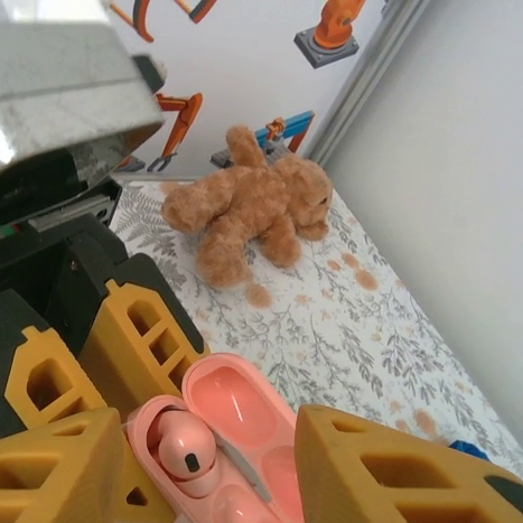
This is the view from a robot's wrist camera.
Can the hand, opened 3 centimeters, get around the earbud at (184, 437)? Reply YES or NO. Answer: YES
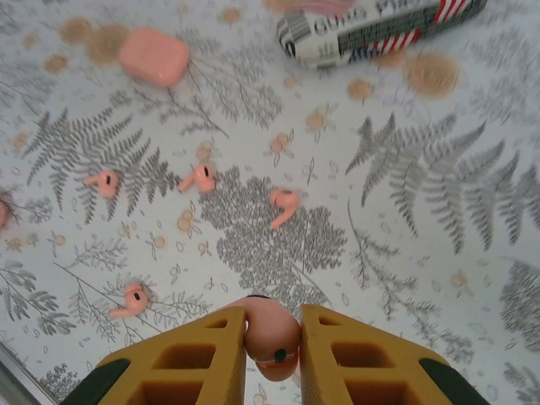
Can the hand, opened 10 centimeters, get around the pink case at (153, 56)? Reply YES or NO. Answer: YES
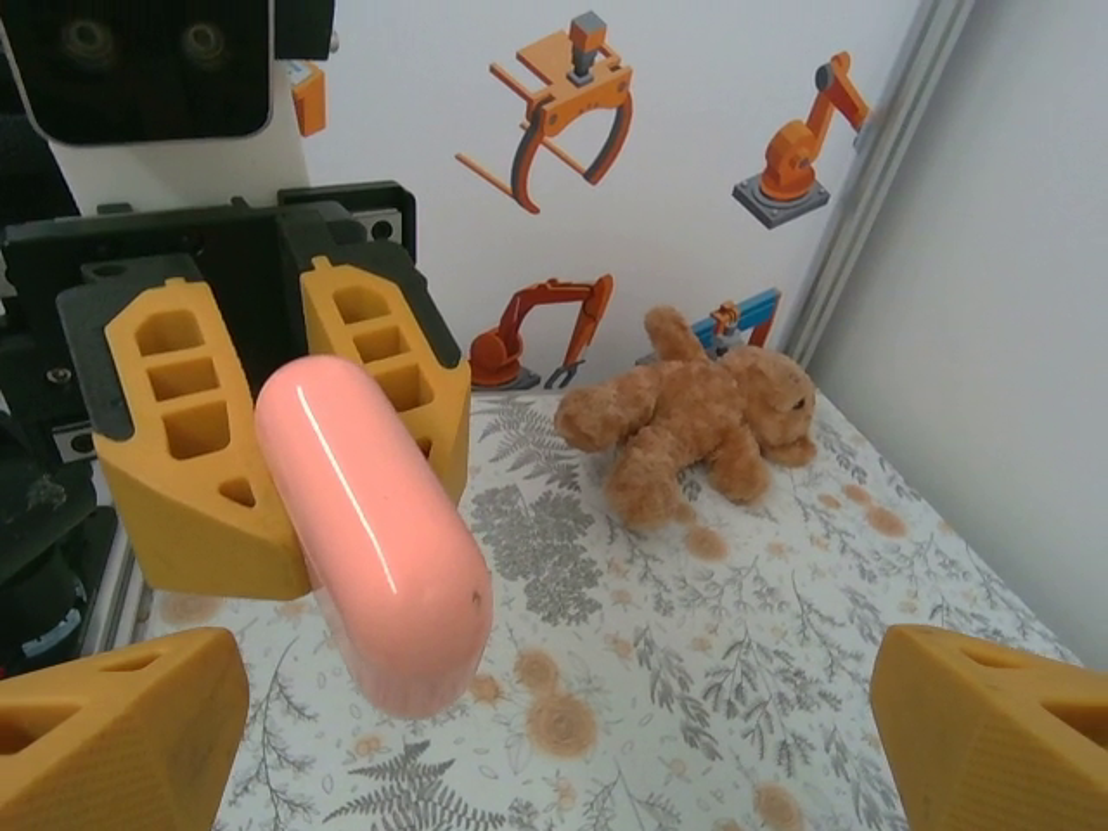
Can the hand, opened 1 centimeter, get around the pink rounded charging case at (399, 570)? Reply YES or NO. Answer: NO
